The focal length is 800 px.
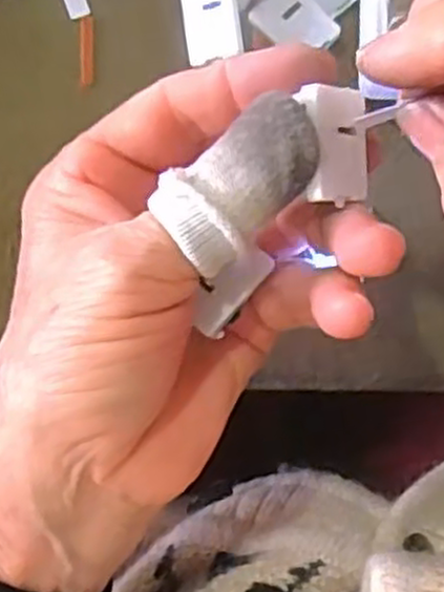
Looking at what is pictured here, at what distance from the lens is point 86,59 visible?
27.5cm

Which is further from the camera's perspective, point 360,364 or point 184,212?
point 360,364

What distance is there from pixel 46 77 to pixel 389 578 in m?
0.194

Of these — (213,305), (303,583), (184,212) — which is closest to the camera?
(184,212)

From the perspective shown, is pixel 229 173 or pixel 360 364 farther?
pixel 360 364

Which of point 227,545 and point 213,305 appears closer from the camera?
point 213,305

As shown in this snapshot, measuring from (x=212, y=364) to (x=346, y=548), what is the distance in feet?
0.378

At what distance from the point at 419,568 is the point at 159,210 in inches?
5.07

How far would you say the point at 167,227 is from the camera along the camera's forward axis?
185mm

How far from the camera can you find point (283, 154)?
18.4cm

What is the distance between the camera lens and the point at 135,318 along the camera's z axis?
7.24 inches

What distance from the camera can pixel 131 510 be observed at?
0.209 metres

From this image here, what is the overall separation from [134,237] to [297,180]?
0.040 metres

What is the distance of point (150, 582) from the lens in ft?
0.994

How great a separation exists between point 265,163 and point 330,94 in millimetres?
23

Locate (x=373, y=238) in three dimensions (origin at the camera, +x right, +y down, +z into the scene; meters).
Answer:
(0.035, -0.013, 0.185)

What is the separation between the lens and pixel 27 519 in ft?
0.655

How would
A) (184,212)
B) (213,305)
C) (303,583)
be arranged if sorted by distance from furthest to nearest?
(303,583)
(213,305)
(184,212)

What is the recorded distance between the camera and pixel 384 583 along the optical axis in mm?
220

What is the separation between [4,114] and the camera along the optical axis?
27.3 cm

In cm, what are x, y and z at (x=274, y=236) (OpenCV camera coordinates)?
(1.4, -1.6, 21.9)

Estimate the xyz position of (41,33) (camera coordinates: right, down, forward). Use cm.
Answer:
(-6.0, -8.6, 27.3)

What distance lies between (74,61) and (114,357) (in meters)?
0.132
